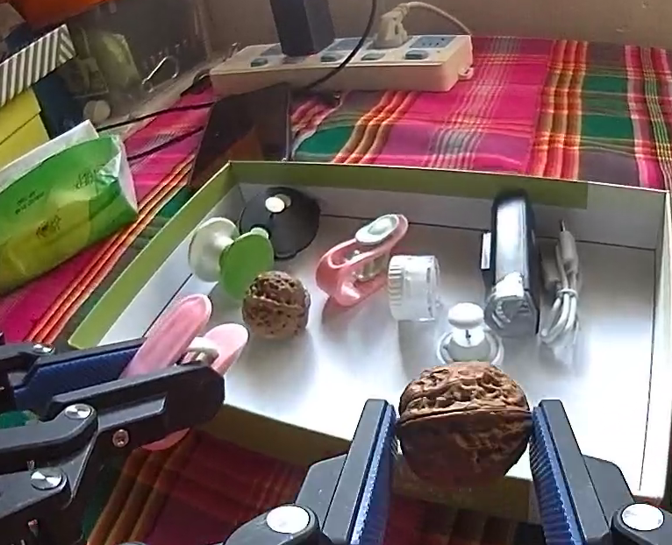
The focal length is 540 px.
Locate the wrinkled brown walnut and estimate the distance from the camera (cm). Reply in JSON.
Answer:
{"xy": [463, 421], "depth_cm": 10.5}

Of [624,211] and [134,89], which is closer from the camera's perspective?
[624,211]

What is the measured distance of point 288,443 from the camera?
177 millimetres

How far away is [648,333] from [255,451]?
0.540ft

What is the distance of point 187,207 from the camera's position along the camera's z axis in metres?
0.29

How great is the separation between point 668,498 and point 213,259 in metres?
0.23

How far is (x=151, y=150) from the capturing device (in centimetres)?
45.0

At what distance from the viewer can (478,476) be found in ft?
0.35

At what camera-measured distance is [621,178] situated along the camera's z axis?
0.27 metres

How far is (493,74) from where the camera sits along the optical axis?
0.42 m

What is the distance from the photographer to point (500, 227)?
0.729 feet

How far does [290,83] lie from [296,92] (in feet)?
0.04

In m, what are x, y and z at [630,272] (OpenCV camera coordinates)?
(0.131, 0.000, 0.217)

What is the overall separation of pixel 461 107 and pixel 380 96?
7.3 cm

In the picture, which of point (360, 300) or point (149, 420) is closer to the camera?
point (149, 420)

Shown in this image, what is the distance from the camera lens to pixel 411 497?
0.17 m

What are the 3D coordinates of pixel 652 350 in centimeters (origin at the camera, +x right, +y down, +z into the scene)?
(12.3, 3.1, 18.5)

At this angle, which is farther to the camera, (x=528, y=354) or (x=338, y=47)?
(x=338, y=47)
